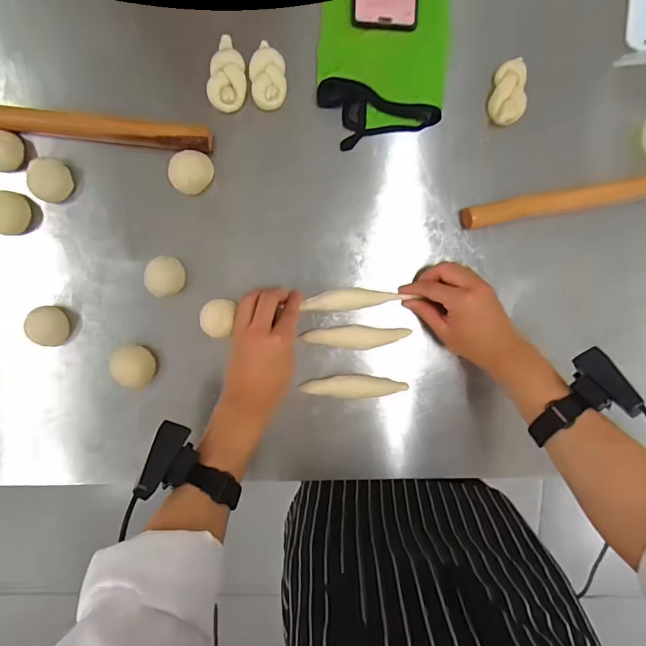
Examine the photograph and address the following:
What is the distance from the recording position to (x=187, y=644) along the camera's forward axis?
0.339 meters

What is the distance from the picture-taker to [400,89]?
0.507m

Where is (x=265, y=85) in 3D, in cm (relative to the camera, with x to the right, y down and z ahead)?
(-6.6, -27.2, 49.7)

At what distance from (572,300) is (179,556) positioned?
0.525 m

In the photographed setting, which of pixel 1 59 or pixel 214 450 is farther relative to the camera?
pixel 1 59

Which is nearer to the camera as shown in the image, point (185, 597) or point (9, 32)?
point (185, 597)

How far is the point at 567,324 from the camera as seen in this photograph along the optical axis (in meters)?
0.555

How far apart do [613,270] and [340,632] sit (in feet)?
1.815

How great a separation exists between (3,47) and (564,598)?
1.063 metres

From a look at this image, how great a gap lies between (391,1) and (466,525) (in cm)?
77.4

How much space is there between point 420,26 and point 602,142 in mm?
288

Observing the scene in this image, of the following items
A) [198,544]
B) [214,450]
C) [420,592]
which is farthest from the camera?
[420,592]

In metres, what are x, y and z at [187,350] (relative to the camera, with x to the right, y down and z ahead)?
(-0.173, 0.035, 0.554)

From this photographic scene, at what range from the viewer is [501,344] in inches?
18.50

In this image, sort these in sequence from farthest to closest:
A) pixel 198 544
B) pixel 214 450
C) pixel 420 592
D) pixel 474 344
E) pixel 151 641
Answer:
pixel 420 592
pixel 474 344
pixel 214 450
pixel 198 544
pixel 151 641

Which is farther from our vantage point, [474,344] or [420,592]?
[420,592]

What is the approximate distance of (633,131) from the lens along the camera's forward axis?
55.6 centimetres

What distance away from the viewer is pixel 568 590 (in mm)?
619

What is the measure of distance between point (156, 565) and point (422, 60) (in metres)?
0.577

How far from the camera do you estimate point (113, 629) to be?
30.6cm

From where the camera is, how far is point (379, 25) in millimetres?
499

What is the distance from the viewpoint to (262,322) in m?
0.476

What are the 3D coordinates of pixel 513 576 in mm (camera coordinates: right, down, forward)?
(271, 359, 617)
